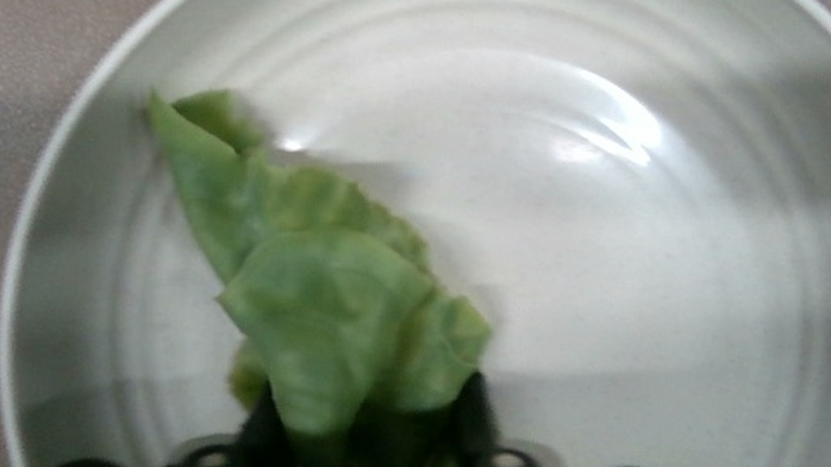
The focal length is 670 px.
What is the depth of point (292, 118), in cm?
15.2
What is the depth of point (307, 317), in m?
0.13
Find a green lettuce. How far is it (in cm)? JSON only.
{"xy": [366, 350], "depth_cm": 12.9}
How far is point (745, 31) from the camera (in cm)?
13.8
